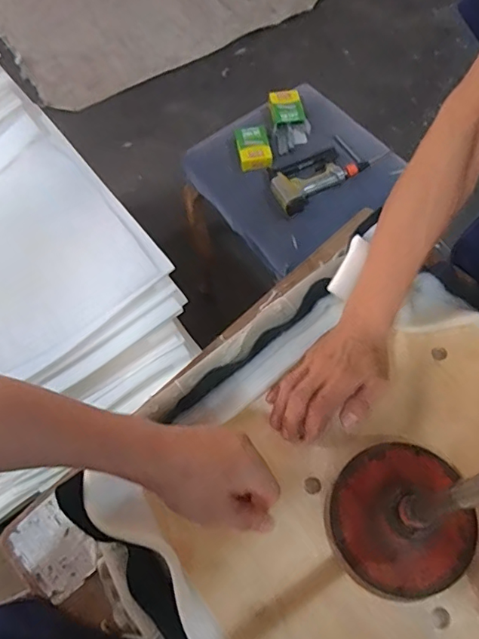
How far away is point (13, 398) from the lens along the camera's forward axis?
37.9cm

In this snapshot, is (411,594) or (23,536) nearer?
(411,594)

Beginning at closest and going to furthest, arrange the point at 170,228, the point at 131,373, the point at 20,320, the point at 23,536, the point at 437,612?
the point at 437,612 → the point at 23,536 → the point at 20,320 → the point at 131,373 → the point at 170,228

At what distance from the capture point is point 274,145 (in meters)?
1.27

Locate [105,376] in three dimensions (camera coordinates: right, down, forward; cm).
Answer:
(-32.8, 13.9, 126.0)

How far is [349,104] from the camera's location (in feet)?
7.63

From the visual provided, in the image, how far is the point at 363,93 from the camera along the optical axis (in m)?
2.33

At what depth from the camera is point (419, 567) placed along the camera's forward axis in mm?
492

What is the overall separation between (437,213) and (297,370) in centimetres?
22.6

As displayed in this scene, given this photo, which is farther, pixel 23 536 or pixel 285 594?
pixel 23 536

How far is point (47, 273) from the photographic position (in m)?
1.15

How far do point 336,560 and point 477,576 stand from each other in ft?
0.45

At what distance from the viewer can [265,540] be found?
518mm

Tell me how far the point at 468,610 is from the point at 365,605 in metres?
0.10

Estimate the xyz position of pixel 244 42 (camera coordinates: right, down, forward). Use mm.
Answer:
(29, -1397, 2555)

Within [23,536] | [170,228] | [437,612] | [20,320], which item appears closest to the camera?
[437,612]

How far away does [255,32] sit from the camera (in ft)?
8.48

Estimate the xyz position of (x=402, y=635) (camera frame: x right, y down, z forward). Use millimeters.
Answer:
(155, 299, 475)

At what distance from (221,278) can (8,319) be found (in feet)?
3.25

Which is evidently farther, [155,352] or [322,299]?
[155,352]

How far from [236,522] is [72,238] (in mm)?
877

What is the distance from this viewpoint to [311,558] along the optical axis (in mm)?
507

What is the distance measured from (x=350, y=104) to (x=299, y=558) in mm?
2241
